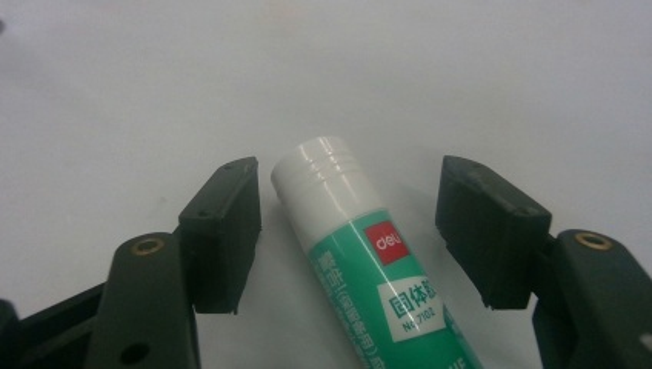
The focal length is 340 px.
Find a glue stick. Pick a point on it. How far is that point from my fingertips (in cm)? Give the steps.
Where the fingertips would meet: at (352, 203), depth ≈ 11.2 cm
Glue stick: at (403, 334), depth ≈ 7.2 cm
Ahead = object depth − fingertip depth = 7.2 − 11.2 = -4.0 cm
Right of the fingertips ≈ 0.8 cm
Down from the fingertips ≈ 2.6 cm
Total distance = √(ahead² + right² + down²) = √((-4.0)² + 0.8² + 2.6²) = 4.8 cm
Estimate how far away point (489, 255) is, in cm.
7.4
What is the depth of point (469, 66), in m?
0.139
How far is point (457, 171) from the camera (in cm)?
8.7
